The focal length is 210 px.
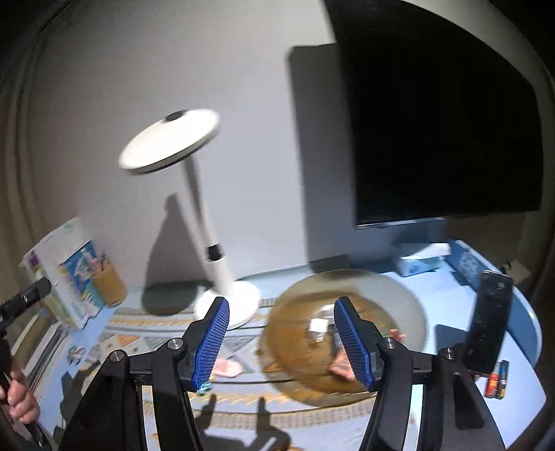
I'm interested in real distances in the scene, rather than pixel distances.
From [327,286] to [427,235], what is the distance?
1.179 ft

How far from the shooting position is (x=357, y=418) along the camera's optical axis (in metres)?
0.216

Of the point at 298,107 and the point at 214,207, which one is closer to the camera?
the point at 298,107

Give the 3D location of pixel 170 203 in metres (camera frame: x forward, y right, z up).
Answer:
(0.465, -0.264, 0.104)

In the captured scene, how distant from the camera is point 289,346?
0.344 m

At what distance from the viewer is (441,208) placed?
368mm

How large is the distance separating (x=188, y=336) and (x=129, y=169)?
250 mm

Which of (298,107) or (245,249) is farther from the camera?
(245,249)

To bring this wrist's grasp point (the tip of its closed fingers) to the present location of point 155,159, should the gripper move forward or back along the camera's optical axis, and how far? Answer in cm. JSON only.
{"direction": "forward", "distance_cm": 8.4}

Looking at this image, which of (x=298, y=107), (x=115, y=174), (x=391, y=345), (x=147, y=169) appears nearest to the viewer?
(x=391, y=345)

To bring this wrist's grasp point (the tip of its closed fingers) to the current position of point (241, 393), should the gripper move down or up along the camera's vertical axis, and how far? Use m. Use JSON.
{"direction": "down", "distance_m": 0.202}

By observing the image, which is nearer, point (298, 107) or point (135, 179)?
point (298, 107)

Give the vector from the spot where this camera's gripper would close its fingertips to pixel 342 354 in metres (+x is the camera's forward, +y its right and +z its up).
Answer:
(0.164, 0.096, -0.131)

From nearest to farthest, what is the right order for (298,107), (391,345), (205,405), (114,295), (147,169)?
(391,345), (147,169), (205,405), (298,107), (114,295)

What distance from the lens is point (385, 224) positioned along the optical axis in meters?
0.388

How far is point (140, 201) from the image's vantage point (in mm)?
457

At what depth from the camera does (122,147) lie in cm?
38.8

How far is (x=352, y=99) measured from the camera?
0.282 m

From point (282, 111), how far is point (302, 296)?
38.1 centimetres

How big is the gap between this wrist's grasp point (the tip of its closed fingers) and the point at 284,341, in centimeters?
24.5

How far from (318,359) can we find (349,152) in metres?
0.420

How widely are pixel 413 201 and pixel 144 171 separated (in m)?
0.460

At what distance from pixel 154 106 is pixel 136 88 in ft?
0.281

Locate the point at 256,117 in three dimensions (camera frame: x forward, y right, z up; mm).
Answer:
(386, -47, 267)

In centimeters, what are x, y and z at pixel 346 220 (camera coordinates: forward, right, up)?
(49.5, 16.0, 6.2)

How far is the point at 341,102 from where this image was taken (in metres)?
0.369

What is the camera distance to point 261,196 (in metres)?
0.466
